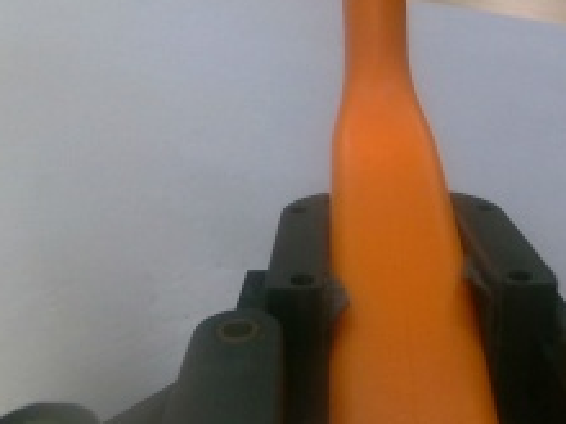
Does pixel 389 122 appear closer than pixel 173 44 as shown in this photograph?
Yes

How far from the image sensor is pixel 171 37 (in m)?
0.284

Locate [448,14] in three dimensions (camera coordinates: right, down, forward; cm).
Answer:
(9.3, -11.2, 30.5)

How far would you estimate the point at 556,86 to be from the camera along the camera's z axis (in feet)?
0.832

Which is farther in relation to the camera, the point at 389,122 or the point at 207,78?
the point at 207,78

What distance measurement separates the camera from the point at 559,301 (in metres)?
0.074

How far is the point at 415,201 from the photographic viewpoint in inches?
3.99

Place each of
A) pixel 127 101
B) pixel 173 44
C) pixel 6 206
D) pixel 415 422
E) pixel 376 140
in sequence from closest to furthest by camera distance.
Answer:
pixel 415 422, pixel 376 140, pixel 6 206, pixel 127 101, pixel 173 44

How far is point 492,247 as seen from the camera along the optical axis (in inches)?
3.33

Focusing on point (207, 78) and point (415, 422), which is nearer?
point (415, 422)

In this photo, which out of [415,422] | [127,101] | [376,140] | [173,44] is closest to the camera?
[415,422]

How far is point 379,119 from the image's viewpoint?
132mm

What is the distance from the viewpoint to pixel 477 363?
7.7 centimetres

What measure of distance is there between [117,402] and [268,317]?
0.294 ft

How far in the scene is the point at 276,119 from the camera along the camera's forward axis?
235mm

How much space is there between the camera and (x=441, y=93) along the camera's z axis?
0.817 ft

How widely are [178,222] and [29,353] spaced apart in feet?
0.196

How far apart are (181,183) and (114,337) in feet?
0.215

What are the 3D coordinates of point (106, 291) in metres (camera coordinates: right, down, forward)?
(-0.052, 0.024, 0.173)

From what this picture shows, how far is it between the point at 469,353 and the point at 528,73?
225mm

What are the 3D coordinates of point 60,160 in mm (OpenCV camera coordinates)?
(-82, -19, 216)

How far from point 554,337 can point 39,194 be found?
18.1 cm
